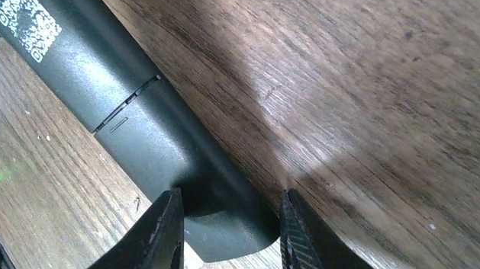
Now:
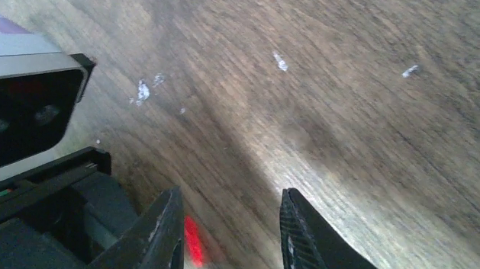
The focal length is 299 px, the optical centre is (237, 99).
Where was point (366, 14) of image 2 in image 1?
out of view
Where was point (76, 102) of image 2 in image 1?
out of view
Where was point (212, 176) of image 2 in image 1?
[129, 8]
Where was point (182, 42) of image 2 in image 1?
out of view
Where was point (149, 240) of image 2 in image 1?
on the gripper
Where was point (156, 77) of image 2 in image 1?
out of view
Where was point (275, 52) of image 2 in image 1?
out of view
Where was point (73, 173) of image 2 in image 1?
out of view
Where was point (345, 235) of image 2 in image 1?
[275, 19]
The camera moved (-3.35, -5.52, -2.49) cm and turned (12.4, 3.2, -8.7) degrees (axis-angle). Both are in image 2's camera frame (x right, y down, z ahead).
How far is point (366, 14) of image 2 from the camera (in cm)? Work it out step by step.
Match in image 1: out of view, so can't triangulate
Estimated depth ~ 11.3 cm
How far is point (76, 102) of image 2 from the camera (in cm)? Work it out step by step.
Match in image 1: out of view, so can't triangulate
Estimated depth ~ 12.5 cm
